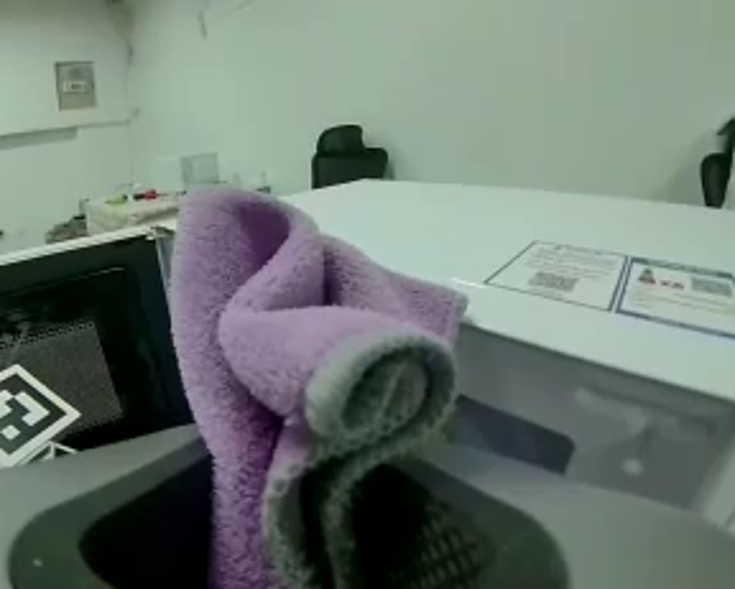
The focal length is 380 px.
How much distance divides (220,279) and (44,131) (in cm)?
487.3

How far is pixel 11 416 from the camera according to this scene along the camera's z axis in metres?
0.17

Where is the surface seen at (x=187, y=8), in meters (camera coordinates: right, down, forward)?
(-1.556, -2.566, 2.647)

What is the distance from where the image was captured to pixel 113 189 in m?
3.92

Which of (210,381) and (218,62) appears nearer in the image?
(210,381)

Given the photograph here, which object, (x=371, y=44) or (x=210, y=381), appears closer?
(x=210, y=381)

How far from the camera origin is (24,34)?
8.264 feet

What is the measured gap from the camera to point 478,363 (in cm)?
12.7

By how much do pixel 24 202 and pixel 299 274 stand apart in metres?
4.82

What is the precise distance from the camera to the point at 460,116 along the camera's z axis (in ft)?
5.80

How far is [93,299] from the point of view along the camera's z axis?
257 millimetres

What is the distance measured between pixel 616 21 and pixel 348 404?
1899 millimetres

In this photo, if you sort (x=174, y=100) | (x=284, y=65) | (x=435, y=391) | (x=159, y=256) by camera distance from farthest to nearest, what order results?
1. (x=174, y=100)
2. (x=284, y=65)
3. (x=159, y=256)
4. (x=435, y=391)

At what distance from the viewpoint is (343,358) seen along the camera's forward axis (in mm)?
61

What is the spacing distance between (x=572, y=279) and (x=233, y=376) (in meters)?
0.13

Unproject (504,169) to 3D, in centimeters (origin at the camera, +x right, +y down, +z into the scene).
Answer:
(65.6, -57.2, 174.5)

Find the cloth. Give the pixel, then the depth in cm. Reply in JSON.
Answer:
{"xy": [274, 355], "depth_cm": 7.1}

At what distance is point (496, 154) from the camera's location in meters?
1.74
